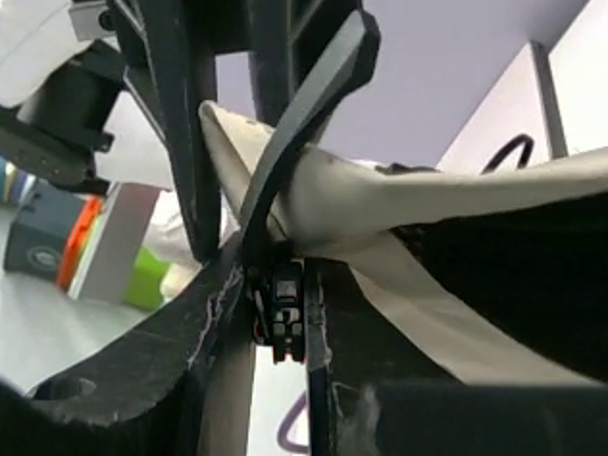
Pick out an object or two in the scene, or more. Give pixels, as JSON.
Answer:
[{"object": "small black zipper slider", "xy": [283, 312]}]

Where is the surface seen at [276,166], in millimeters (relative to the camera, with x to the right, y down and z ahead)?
(-5, -10, 124)

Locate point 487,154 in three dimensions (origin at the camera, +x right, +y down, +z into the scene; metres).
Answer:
(0.185, -0.074, 0.757)

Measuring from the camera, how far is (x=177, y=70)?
0.143 metres

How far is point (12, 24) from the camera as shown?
418 mm

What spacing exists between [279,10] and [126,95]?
38.9cm

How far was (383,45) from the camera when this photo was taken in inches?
31.64

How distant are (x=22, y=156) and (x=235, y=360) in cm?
46.0

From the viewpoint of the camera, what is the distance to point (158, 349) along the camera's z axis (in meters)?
0.087

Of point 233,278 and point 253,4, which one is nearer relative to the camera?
point 233,278

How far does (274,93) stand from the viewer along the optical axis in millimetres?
154

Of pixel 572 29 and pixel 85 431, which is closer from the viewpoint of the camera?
pixel 85 431

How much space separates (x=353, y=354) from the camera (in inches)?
3.39

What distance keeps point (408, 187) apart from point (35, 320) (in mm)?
2245

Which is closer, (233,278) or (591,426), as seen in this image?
(591,426)

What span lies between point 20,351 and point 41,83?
6.062 feet

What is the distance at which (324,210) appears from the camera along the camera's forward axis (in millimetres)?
135

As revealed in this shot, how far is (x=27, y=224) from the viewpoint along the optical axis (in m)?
2.199
